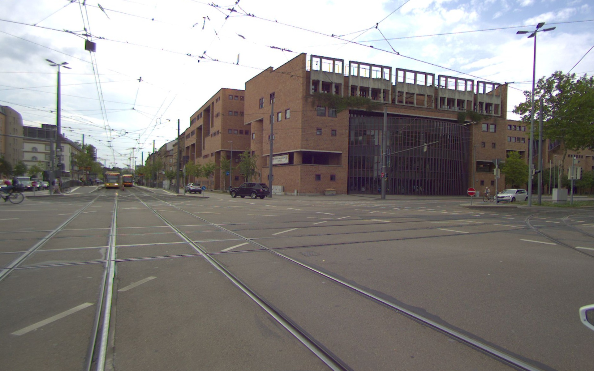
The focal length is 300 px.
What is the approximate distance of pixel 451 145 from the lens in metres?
50.4

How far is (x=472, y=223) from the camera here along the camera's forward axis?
1273 cm

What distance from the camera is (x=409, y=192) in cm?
4726

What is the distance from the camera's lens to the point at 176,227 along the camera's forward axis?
10.1m

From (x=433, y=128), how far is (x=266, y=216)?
42.8 meters

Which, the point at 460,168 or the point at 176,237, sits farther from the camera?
the point at 460,168

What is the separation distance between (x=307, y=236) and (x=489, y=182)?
193ft

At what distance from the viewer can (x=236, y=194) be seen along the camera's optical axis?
34470 millimetres

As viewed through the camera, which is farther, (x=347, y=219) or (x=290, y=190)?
(x=290, y=190)

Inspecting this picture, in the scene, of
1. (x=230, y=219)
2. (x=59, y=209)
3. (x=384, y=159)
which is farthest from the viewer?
(x=384, y=159)

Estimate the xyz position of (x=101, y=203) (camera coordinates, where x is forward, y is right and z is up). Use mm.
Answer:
(18828, -12209, -950)

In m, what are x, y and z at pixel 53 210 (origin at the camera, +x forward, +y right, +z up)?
(14.37, -11.60, -1.04)

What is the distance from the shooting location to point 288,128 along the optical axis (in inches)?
1859

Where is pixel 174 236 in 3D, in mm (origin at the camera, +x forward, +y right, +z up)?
(8421, -3451, -1281)

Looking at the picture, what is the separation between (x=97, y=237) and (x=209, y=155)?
66749mm

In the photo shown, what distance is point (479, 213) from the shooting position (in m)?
17.4

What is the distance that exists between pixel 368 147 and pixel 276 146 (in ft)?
48.6

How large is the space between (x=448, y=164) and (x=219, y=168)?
4473 cm

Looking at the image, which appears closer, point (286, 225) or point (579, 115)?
point (286, 225)

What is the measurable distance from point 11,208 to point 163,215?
25.8 ft

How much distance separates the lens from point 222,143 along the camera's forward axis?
215 feet

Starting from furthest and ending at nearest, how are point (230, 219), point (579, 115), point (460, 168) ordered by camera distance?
point (460, 168) → point (579, 115) → point (230, 219)

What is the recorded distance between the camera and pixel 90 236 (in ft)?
27.0
